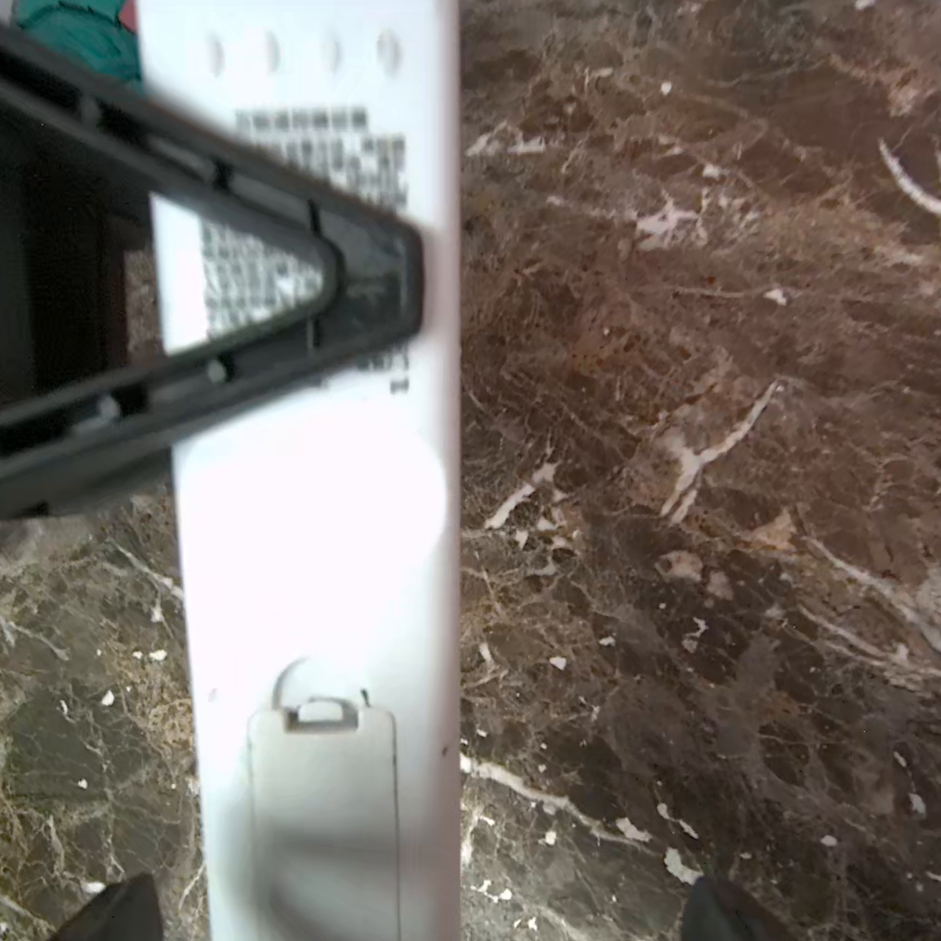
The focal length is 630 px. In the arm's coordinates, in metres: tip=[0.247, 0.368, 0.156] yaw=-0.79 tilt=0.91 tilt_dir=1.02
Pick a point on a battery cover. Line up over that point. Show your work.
Battery cover: at (327, 853)
Where the gripper would land: (439, 908)
Gap right in the image: about -0.017 m
Gap up in the image: about 0.008 m
Image right, in the arm's axes = (cos(yaw), sin(yaw)) = (cos(-0.79), sin(-0.79)) = (0.704, -0.710)
Image up, in the arm's axes = (-sin(yaw), cos(yaw)) = (0.710, 0.704)
Move = gap right * image right + gap up * image up = -0.017 * (0.704, -0.710) + 0.008 * (0.710, 0.704) = (-0.006, 0.018) m
Target = tip + move = (0.247, 0.368) + (-0.006, 0.018) = (0.241, 0.386) m
Distance to move = sqrt((-0.006)^2 + 0.018^2) = 0.019 m
Lined up to begin with (within 0.02 m)? 0.019 < 0.02, so yes
